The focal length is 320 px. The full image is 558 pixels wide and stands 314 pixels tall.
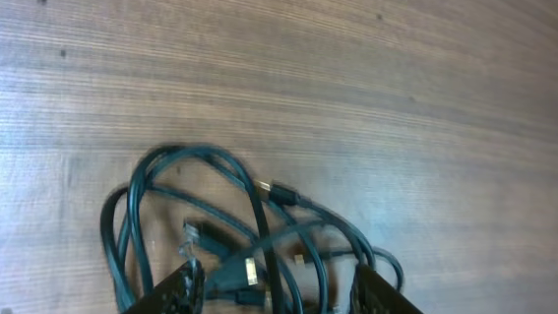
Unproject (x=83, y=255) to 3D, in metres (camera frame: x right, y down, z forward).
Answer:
(-0.114, 0.057, 0.183)

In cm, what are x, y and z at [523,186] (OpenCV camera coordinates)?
(26.0, 3.1, 33.3)

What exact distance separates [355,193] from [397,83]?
0.10m

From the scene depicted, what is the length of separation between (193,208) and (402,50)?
0.698 feet

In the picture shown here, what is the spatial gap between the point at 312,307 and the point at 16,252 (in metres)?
0.19

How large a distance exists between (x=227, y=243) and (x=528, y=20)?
383 millimetres

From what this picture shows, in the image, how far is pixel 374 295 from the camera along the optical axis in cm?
7.4

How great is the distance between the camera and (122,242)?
0.623 feet

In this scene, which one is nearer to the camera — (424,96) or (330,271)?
(330,271)

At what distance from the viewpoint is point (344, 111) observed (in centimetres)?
25.0

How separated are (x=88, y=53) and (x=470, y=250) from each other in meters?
0.35

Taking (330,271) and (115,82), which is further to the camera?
(330,271)

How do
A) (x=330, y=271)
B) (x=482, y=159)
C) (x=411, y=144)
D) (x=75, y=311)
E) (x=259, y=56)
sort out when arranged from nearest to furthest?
(x=75, y=311) < (x=259, y=56) < (x=330, y=271) < (x=411, y=144) < (x=482, y=159)

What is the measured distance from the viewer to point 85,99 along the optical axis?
0.605 feet

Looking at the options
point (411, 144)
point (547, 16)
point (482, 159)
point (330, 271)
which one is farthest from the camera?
point (547, 16)

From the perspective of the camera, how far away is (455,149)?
0.29 metres

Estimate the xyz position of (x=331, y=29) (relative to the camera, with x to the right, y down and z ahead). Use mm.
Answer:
(40, -98, 246)

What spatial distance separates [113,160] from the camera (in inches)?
7.47

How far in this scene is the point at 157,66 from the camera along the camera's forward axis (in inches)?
7.85

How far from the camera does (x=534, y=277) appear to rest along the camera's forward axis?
0.34 m

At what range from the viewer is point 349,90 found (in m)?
0.25

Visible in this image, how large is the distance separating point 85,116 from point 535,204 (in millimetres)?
430

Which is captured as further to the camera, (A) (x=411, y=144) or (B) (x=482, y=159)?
(B) (x=482, y=159)
